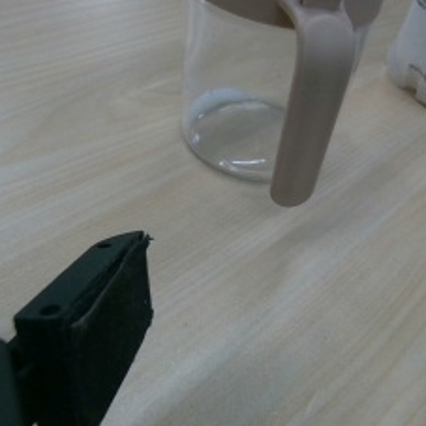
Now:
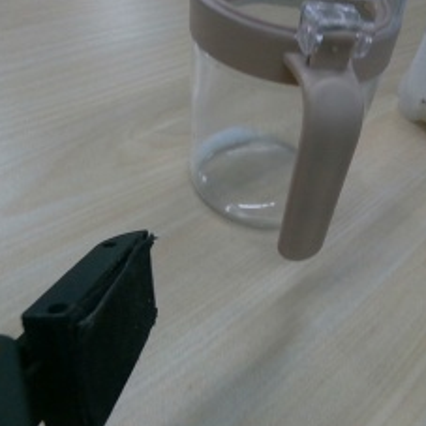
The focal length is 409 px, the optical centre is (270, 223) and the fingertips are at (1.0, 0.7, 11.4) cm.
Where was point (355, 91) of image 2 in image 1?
[348, 29]
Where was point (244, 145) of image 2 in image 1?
[237, 103]
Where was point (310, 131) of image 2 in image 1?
[303, 72]
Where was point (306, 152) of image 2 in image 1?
[298, 95]
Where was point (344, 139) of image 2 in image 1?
[335, 81]
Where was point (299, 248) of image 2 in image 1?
[290, 194]
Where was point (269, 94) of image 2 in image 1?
[262, 43]
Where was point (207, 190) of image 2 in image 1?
[199, 146]
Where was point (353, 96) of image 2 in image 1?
[346, 34]
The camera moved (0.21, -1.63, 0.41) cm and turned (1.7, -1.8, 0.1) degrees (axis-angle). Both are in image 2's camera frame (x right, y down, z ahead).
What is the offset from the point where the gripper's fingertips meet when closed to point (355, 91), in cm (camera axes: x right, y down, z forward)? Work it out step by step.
In image 1: (348, 29)
Lens distortion: small
Corrected for the turn = (348, 29) rotated by (-1.7, 1.8, -0.1) degrees = (360, 42)
Disparity in y = 42 − 91 = -49 px
Pixels from centre = 42 − 223 = -181 px
Depth = (focal length × move down − pixels from centre × move ahead) ÷ disparity = (409 × (-1.63) − (-181) × 0.41) ÷ (-49) = (-666.67 − (-74.21)) ÷ (-49) = -592.46 ÷ (-49) = 12.1 cm
Right of the camera = (x − centre x) × depth ÷ focal length = (355 − 270) × 12.1 ÷ 409 = 2.5 cm
Down from the camera = (y − centre y) × depth ÷ focal length = (91 − 223) × 12.1 ÷ 409 = -3.9 cm
From the fingertips = (right, down, depth) − fingertips = (2.5, -3.9, 12.1) − (1.0, 0.7, 11.4) = (1.5, -4.6, 0.7) cm
If I closed now, would that point be between the fingertips? no
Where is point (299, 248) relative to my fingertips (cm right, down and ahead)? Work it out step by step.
In image 1: (290, 194)
Lens distortion: small
Corrected for the turn = (290, 194) rotated by (-1.7, 1.8, -0.1) degrees = (303, 206)
Disparity in y = 206 − 248 = -42 px
Pixels from centre = 206 − 223 = -17 px
Depth = (focal length × move down − pixels from centre × move ahead) ÷ disparity = (409 × (-1.63) − (-17) × 0.41) ÷ (-42) = (-666.67 − (-6.97)) ÷ (-42) = -659.7 ÷ (-42) = 15.7 cm
Right of the camera = (x − centre x) × depth ÷ focal length = (299 − 270) × 15.7 ÷ 409 = 1.1 cm
Down from the camera = (y − centre y) × depth ÷ focal length = (248 − 223) × 15.7 ÷ 409 = 1.0 cm
From the fingertips = (right, down, depth) − fingertips = (1.1, 1.0, 15.7) − (1.0, 0.7, 11.4) = (0.1, 0.3, 4.3) cm
If I closed now, would that point be between the fingertips? no
